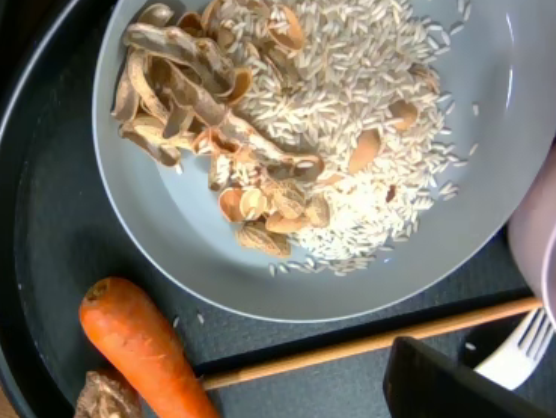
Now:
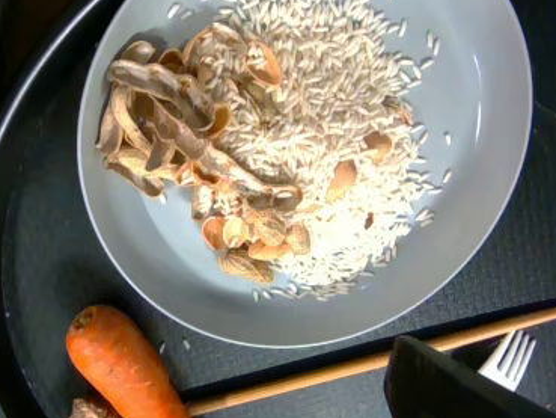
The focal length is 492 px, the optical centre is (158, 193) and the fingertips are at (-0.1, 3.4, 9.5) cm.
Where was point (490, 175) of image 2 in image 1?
[519, 148]
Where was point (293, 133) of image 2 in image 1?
[315, 100]
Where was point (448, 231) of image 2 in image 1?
[472, 206]
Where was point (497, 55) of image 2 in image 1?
[533, 20]
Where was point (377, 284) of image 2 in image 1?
[396, 259]
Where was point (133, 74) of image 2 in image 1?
[150, 38]
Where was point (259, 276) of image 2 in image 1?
[277, 250]
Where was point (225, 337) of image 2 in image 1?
[240, 311]
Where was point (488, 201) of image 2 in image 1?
[516, 175]
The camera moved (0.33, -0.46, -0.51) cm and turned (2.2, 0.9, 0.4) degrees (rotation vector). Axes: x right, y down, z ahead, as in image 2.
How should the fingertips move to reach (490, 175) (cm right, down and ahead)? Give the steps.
In image 1: (519, 148)
Lens distortion: small
Corrected for the turn = (519, 148) rotated by (-2.2, -0.9, -0.4) degrees = (506, 165)
Parallax in x = 506 - 490 = 16 px
Pixels from centre = 506 - 158 = 348 px
Depth = (focal length × move right - pixels from centre × move ahead) / parallax = (492 × 0.33 - 348 × (-0.51)) / 16 = (162.36 - (-177.48)) / 16 = 339.84 / 16 = 21.2 cm
Right of the camera ≈ 14.5 cm
Down from the camera ≈ -0.8 cm
Offset = (right, down, depth) - fingertips = (14.5, -0.8, 21.2) - (-0.1, 3.4, 9.5) = (14.6, -4.2, 11.7) cm
Is that point where the fingertips would close? no
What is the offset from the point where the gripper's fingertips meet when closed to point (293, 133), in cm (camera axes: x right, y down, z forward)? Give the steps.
In image 1: (315, 100)
Lens distortion: small
Corrected for the turn = (315, 100) rotated by (-2.2, -0.9, -0.4) degrees = (305, 119)
Parallax in y = 119 - 133 = -14 px
Pixels from centre = 119 - 193 = -74 px
Depth = (focal length × move down - pixels from centre × move ahead) / parallax = (492 × (-0.46) - (-74) × (-0.51)) / (-14) = (-226.32 - 37.74) / (-14) = -264.06 / (-14) = 18.9 cm
Right of the camera = (x - centre x) × depth / focal length = (293 - 158) × 18.9 / 492 = 5.2 cm
Down from the camera = (y - centre y) × depth / focal length = (133 - 193) × 18.9 / 492 = -2.3 cm
Offset = (right, down, depth) - fingertips = (5.2, -2.3, 18.9) - (-0.1, 3.4, 9.5) = (5.3, -5.7, 9.4) cm
Is that point where the fingertips would close? no
